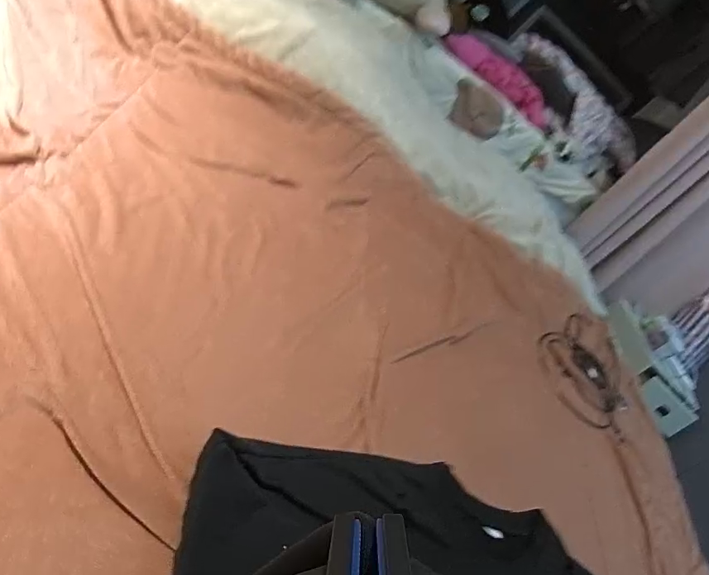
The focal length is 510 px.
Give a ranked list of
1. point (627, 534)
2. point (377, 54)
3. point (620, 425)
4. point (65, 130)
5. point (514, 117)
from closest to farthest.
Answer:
point (65, 130) → point (627, 534) → point (620, 425) → point (377, 54) → point (514, 117)

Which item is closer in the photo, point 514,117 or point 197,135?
point 197,135

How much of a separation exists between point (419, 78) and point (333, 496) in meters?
1.275

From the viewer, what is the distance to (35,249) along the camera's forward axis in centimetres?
35.3

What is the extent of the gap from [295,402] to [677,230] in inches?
64.41

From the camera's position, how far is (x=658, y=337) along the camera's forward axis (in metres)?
1.517

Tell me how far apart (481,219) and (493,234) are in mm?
39

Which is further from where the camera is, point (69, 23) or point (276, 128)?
point (276, 128)

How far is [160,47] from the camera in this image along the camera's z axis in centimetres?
66.8

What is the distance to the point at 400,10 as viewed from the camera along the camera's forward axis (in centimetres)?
130.7

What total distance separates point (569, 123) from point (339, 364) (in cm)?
145.0

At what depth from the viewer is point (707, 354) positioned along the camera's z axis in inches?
63.63

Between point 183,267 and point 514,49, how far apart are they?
158.3cm

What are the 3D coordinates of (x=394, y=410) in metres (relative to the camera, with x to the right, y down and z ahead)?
(0.039, 0.119, 0.484)

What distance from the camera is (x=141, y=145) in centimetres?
53.9

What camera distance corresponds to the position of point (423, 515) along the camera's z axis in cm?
39.1

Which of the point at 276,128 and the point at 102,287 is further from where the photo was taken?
the point at 276,128

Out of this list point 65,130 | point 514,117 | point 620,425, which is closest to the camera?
point 65,130

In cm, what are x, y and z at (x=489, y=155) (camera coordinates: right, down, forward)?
(33.1, -34.1, 122.3)

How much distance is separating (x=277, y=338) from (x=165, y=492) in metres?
0.196

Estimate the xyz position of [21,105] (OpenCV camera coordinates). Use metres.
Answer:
(-0.354, -0.219, 0.443)

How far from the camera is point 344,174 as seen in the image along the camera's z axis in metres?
0.763

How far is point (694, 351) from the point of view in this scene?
159.5 centimetres
